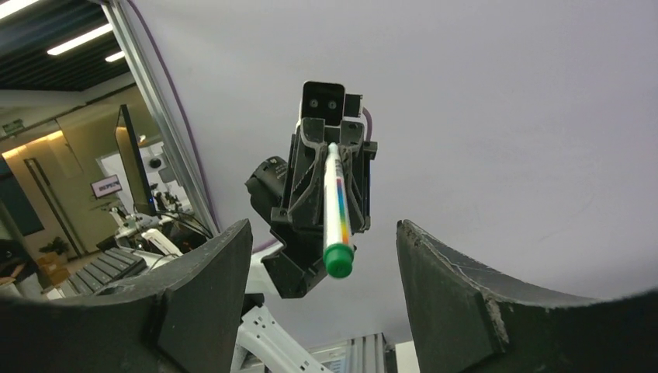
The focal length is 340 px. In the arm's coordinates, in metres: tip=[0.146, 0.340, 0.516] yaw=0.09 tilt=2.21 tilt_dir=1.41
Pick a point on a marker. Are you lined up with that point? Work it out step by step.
Marker: pixel (339, 252)
Spot straight below the gripper: (323, 225)
Error right in the image ≈ 0.006 m
Error up in the image ≈ -0.038 m
Image right, in the arm's axes = (cos(yaw), sin(yaw)) = (cos(0.09), sin(0.09)) = (0.996, 0.090)
Image up, in the arm's axes = (-sin(yaw), cos(yaw)) = (-0.090, 0.996)
Move = error right × image right + error up × image up = 0.006 × (0.996, 0.090) + (-0.038) × (-0.090, 0.996) = (0.009, -0.037) m
Target = tip + move = (0.146, 0.340) + (0.009, -0.037) = (0.155, 0.303) m
Length of the move = √(0.009² + (-0.037)²) = 0.038 m
Lined up (within 0.02 m)? 0.038 ≥ 0.02, so no
